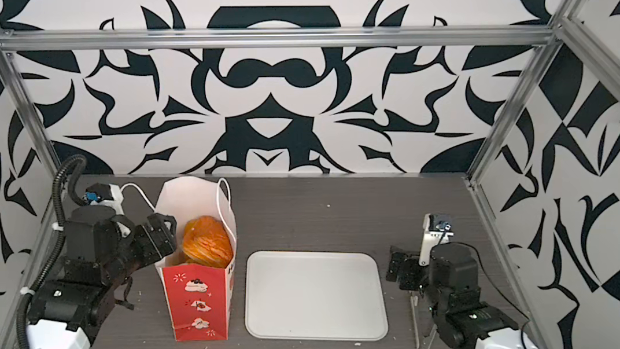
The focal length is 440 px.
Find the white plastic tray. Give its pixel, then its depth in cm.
(290, 295), 98.5 cm
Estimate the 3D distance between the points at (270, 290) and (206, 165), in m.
0.441
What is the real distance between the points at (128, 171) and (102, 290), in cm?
77.5
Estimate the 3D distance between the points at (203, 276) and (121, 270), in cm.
17.0
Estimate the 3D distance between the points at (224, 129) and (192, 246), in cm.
42.0
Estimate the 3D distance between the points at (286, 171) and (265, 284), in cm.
39.8
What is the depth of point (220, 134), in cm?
117.2
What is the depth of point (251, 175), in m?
1.282
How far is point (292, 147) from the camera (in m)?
1.225
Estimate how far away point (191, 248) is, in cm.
86.3
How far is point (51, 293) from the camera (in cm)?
52.9
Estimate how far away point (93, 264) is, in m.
0.555
